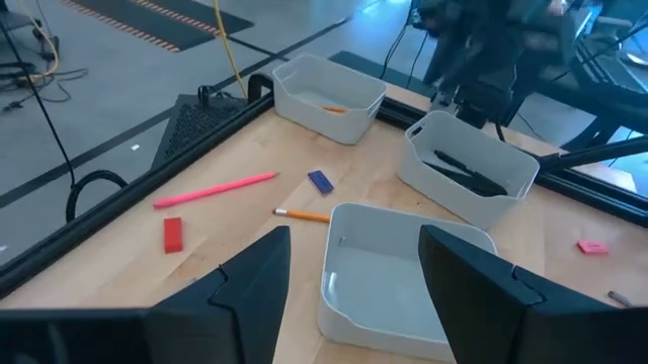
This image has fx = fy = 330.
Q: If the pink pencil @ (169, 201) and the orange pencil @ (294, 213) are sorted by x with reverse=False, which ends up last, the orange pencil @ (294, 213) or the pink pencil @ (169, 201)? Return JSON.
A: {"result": "the orange pencil"}
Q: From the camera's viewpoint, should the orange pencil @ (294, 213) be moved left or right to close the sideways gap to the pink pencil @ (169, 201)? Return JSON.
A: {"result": "left"}
